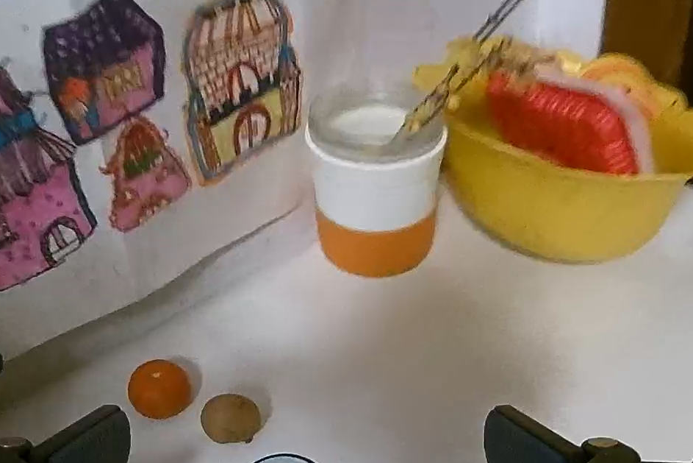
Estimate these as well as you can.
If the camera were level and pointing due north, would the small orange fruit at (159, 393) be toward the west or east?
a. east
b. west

b.

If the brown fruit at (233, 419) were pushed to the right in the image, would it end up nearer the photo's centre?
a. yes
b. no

a.

